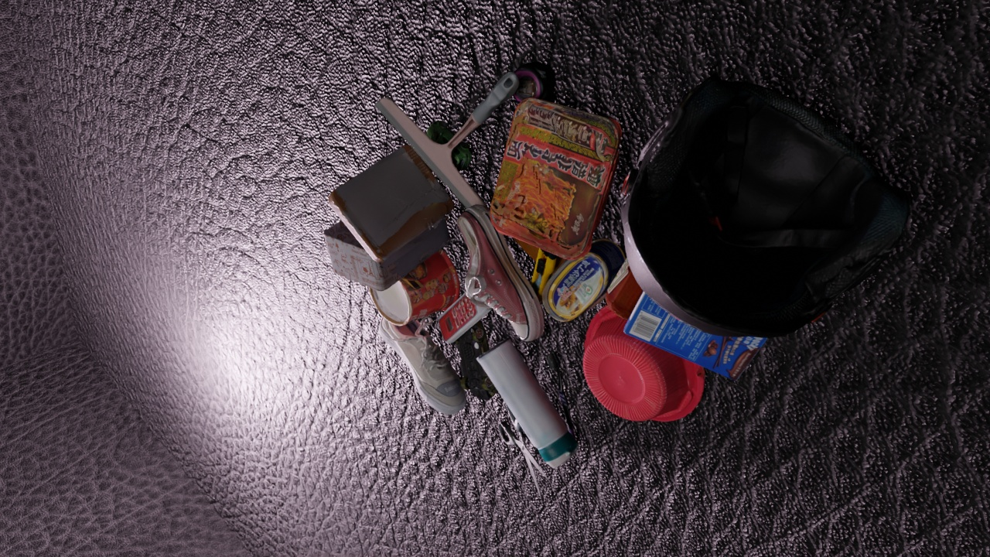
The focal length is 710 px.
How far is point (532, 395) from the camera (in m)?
1.147
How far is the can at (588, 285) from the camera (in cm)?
101.5
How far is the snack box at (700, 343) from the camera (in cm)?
90.1
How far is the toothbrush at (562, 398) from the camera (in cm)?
116.8
